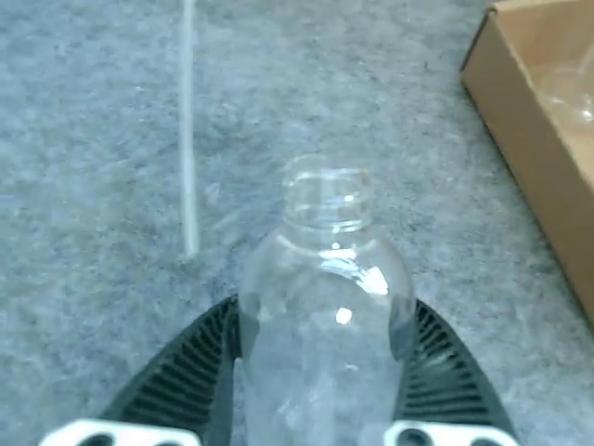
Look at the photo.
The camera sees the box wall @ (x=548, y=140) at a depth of 0.17 meters.
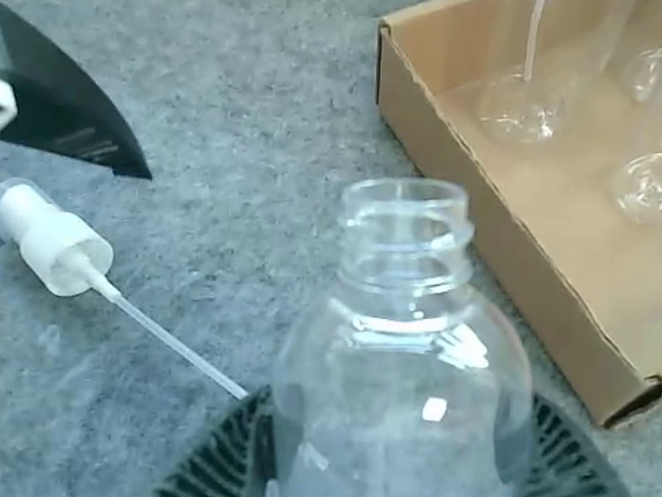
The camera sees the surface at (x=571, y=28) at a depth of 0.26 meters.
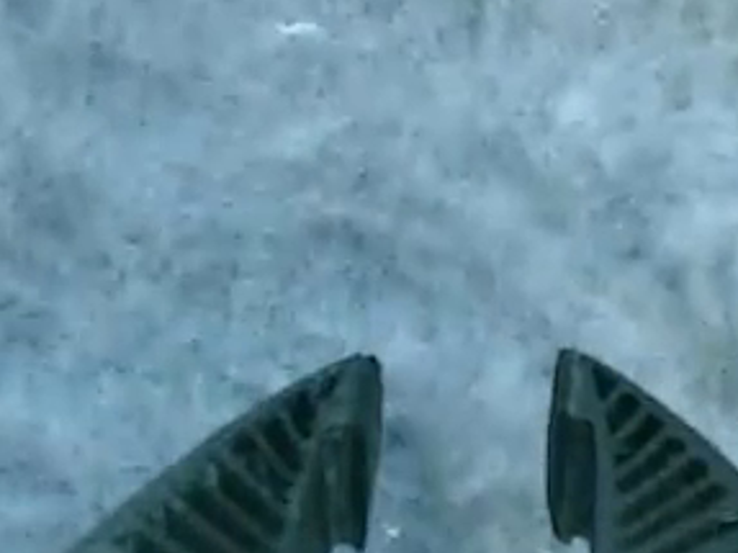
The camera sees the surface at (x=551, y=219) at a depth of 0.14 meters.
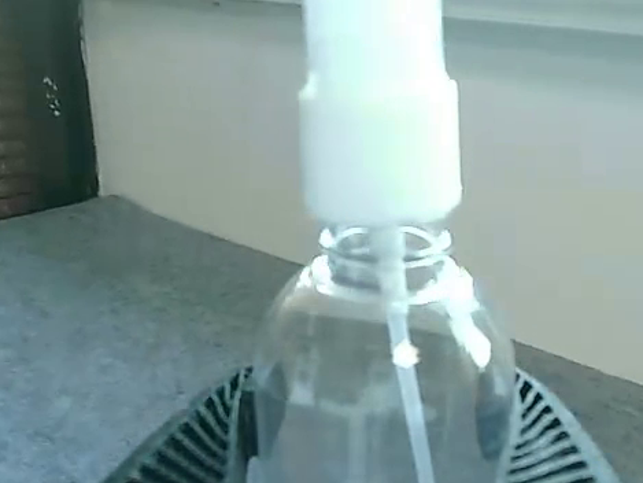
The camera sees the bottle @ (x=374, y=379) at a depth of 0.10 meters.
